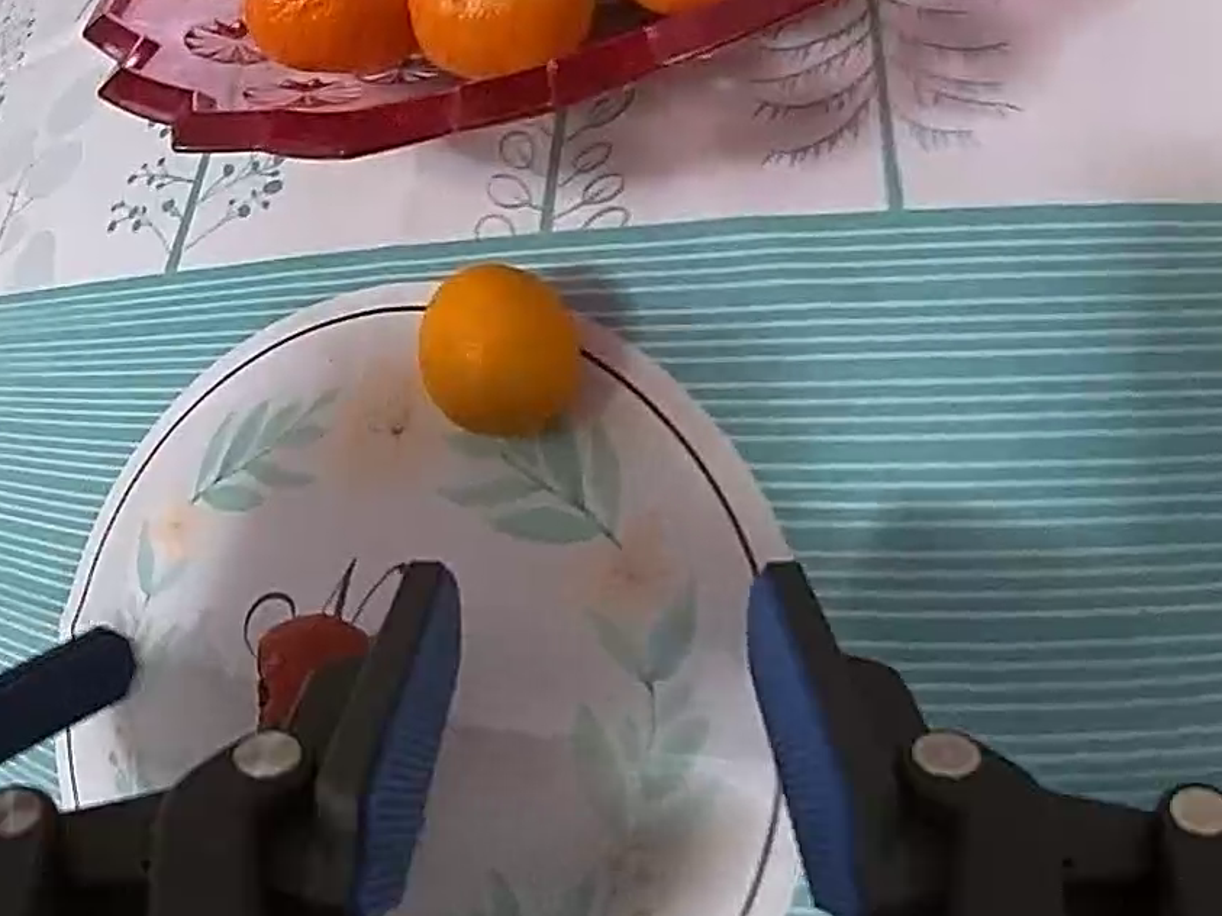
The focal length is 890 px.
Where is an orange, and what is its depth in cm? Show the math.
Location: (502, 347)
Endpoints: (500, 264), (500, 438)
Size in pixels = 438 − 264 = 174 px
Actual size ≈ 3.4 cm
Depth = focal length × actual size / size in pixels = 890 × 3.4 / 174 = 17.4 cm
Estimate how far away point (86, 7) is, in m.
0.36
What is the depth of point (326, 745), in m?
0.08
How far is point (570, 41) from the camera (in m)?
0.18
